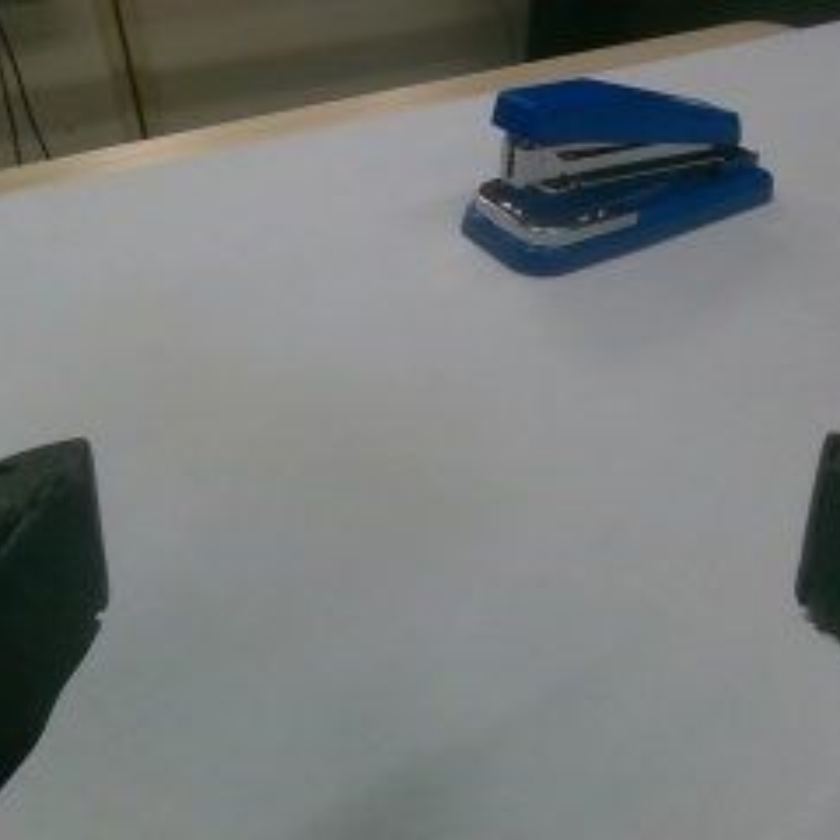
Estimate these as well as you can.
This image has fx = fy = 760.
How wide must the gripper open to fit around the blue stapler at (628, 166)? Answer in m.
Roughly 0.066 m
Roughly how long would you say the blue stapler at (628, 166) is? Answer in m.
Roughly 0.112 m
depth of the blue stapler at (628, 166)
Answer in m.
Roughly 0.297 m
